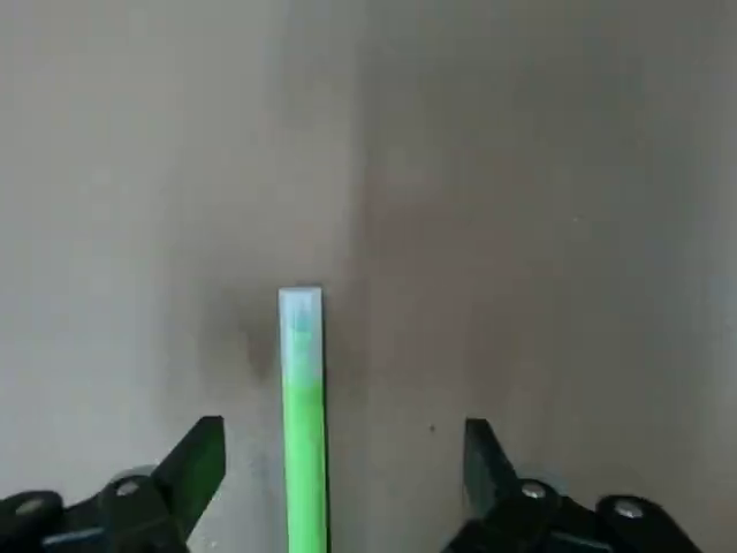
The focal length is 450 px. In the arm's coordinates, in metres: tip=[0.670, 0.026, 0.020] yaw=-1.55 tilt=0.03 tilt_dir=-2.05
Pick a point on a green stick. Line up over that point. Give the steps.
Green stick: pixel (301, 304)
Where the gripper would land: (348, 407)
Error right in the image ≈ -0.016 m
Error up in the image ≈ 0.041 m
Image right, in the arm's axes = (cos(yaw), sin(yaw)) = (cos(-1.55), sin(-1.55)) = (0.021, -1.000)
Image up, in the arm's axes = (-sin(yaw), cos(yaw)) = (1.000, 0.021)
Move = error right × image right + error up × image up = -0.016 × (0.021, -1.000) + 0.041 × (1.000, 0.021) = (0.041, 0.017) m
Target = tip + move = (0.670, 0.026) + (0.041, 0.017) = (0.711, 0.043) m
Length of the move = √(0.041² + 0.017²) = 0.044 m
Lined up to begin with (within 0.02 m)? 0.044 ≥ 0.02, so no
